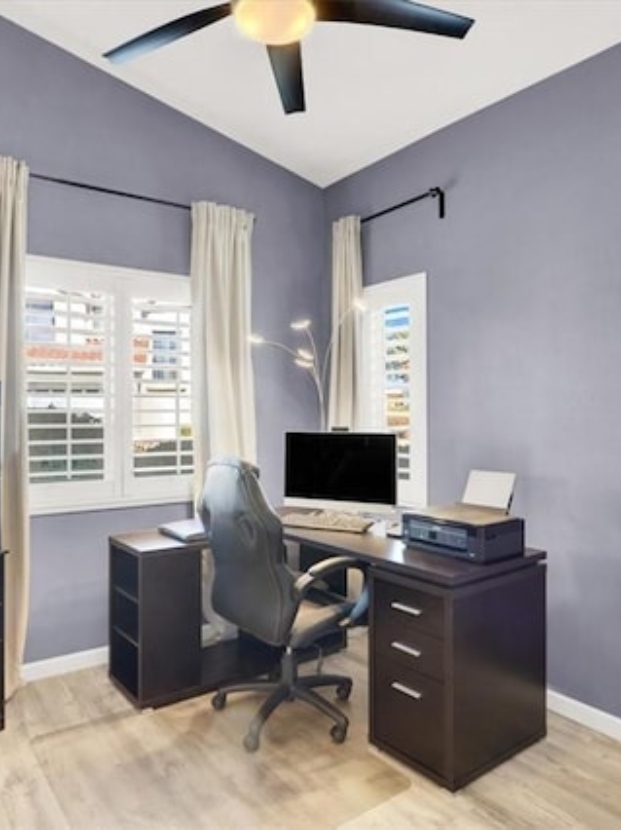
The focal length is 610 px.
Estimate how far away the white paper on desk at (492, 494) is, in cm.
264.1
